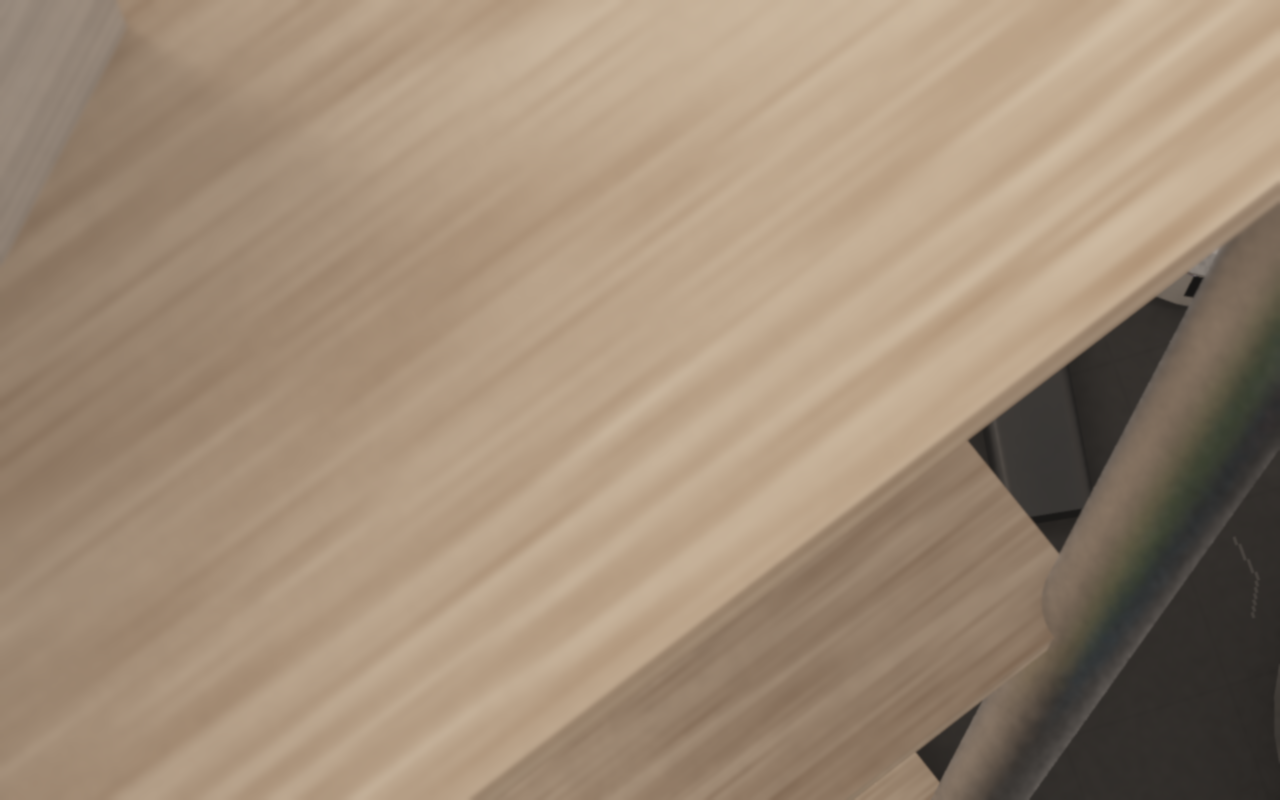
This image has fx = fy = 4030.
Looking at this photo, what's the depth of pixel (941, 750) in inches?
34.0
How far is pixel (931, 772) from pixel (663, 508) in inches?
21.3
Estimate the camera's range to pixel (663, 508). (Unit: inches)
13.0
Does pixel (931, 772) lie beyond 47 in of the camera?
no
